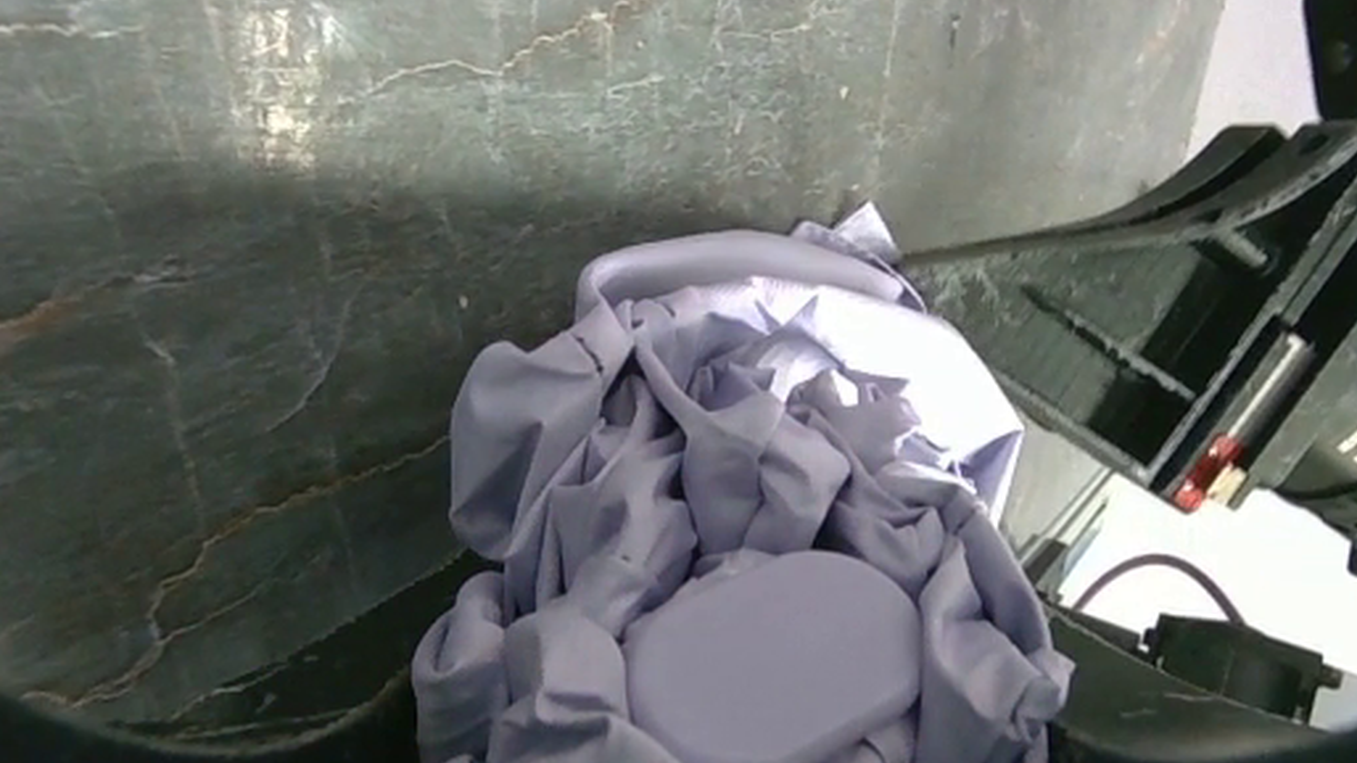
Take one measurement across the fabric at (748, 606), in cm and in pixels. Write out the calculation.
Real size ≈ 5.6 cm
Endpoints: (456, 600), (1042, 614)
Size in pixels = √((1042 - 456)² + (614 - 600)²) = 586 px
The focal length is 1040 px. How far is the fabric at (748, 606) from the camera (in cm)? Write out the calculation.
Distance = focal length × real size / size in pixels = 1040 × 5.6 / 586 = 9.9 cm
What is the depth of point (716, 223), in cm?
19.4
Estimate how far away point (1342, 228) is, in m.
0.24
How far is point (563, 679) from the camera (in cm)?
8.2
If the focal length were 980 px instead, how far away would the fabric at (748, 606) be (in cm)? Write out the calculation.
Distance = focal length × real size / size in pixels = 980 × 5.6 / 586 = 9.4 cm
